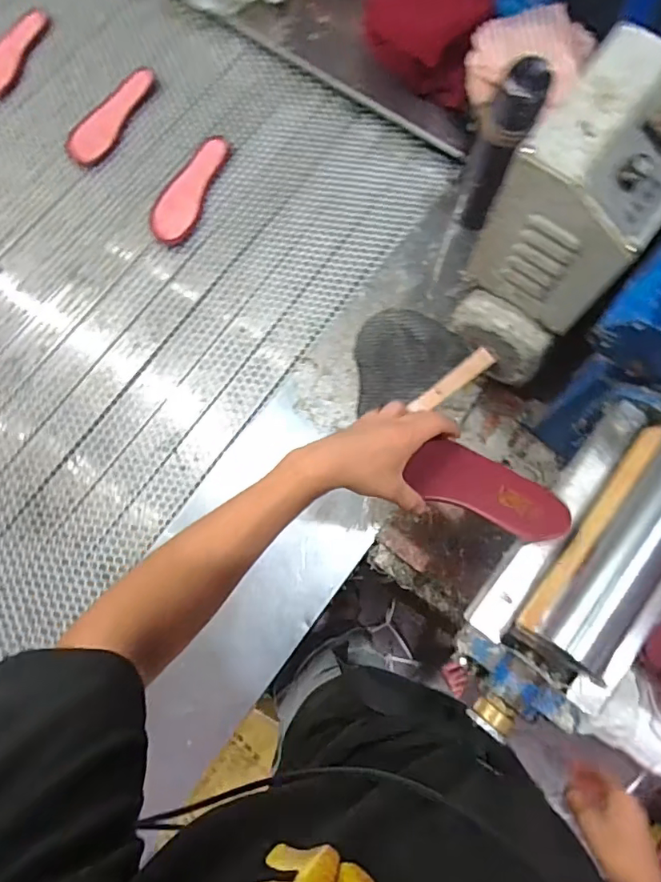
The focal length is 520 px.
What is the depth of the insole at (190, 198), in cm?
92.7
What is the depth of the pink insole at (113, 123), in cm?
95.3
